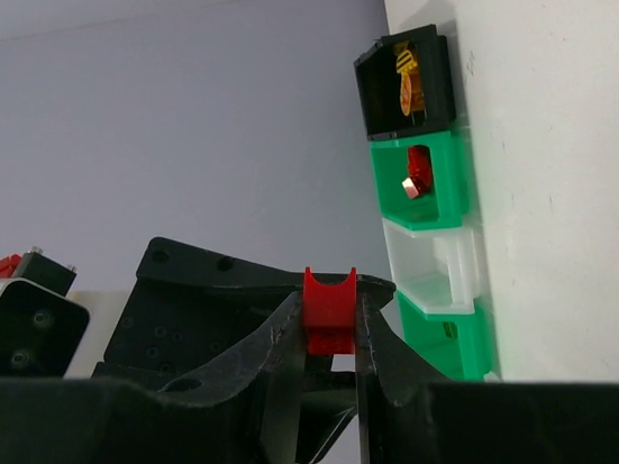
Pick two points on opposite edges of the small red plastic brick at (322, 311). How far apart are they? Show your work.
Actual span: about 1.6 cm
Endpoints: (302, 311), (355, 311)
Span in pixels = 355 - 302 = 53 px
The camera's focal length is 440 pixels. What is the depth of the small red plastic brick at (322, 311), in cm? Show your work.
Depth = focal length * actual span / span in pixels = 440 * 1.6 / 53 = 13.3 cm
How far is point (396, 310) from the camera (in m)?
0.864
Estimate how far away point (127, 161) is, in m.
0.713
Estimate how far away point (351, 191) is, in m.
0.793
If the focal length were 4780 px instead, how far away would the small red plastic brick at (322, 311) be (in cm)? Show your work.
Depth = focal length * actual span / span in pixels = 4780 * 1.6 / 53 = 144.3 cm
